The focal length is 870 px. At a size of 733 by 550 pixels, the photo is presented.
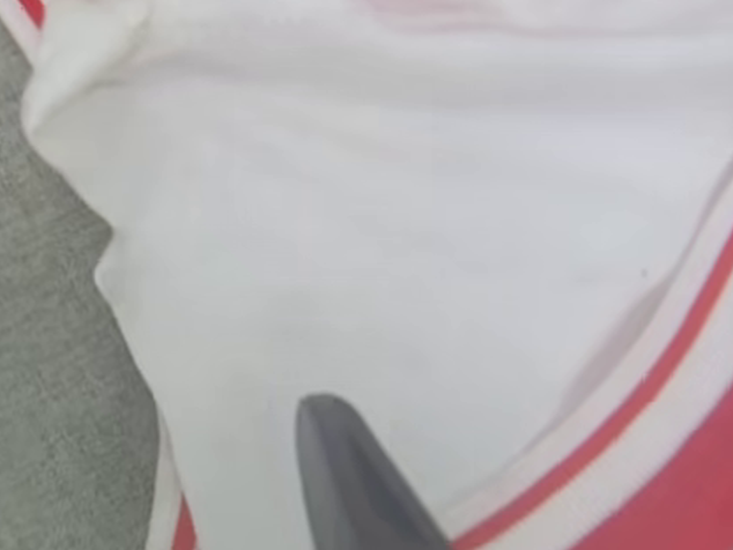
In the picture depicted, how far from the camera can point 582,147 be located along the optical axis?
0.520 feet

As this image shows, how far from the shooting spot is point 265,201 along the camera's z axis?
0.143 meters

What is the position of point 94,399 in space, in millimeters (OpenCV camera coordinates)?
(-48, 22, 148)

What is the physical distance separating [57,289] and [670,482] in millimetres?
111

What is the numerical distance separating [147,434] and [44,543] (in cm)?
2.7

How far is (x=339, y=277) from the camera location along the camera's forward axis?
0.479 feet

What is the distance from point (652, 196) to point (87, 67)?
9.7 cm

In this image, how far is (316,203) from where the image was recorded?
0.476ft

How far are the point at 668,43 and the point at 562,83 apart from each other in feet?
0.067

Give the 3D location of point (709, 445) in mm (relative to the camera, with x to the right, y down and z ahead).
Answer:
(57, 29, 159)

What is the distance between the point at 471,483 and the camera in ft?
0.481

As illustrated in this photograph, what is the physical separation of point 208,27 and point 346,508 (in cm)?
8.0

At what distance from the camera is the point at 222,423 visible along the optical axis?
0.458 feet

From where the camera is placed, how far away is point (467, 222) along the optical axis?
15.2 cm

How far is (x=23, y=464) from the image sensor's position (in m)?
0.144

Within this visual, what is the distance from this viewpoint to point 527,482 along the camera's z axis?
147mm

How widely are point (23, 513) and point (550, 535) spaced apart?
0.296 feet

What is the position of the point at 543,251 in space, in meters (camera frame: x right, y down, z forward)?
(0.029, -0.004, 0.155)
